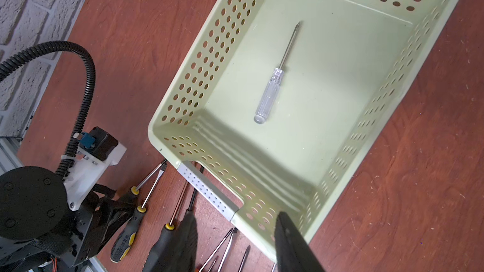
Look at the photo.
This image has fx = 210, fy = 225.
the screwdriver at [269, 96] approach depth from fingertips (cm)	20
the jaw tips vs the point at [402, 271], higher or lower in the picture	higher
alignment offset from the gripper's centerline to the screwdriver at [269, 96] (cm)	right 4 and down 3
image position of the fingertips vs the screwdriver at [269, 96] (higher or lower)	lower
